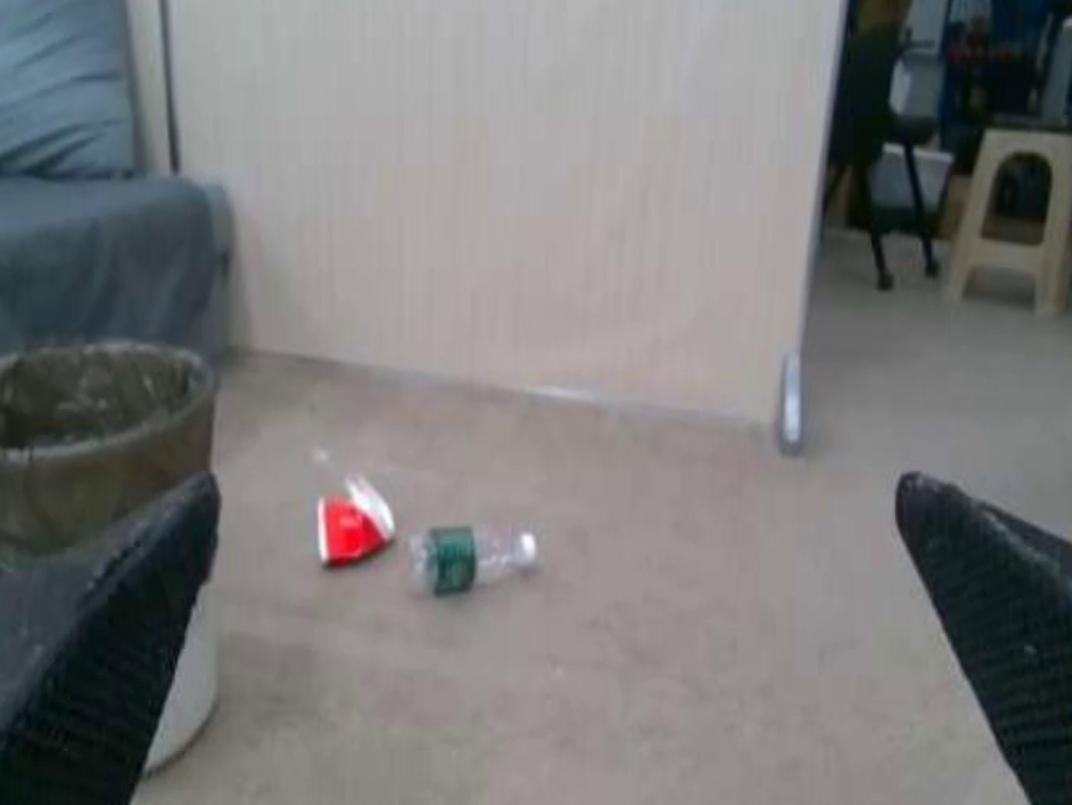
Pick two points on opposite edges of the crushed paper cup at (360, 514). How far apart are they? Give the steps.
Actual size ~ 9.6 cm
Edge pixels: (319, 535), (386, 502)
Size in pixels = sqrt((386 - 319)**2 + (535 - 502)**2) = 75 px
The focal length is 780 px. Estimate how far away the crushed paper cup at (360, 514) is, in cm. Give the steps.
Depth = focal length * actual size / size in pixels = 780 * 9.6 / 75 = 99.8 cm
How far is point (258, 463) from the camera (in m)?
1.249
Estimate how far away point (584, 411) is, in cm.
154.0
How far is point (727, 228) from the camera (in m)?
1.446
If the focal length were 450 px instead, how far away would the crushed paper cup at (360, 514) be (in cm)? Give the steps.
Depth = focal length * actual size / size in pixels = 450 * 9.6 / 75 = 57.6 cm
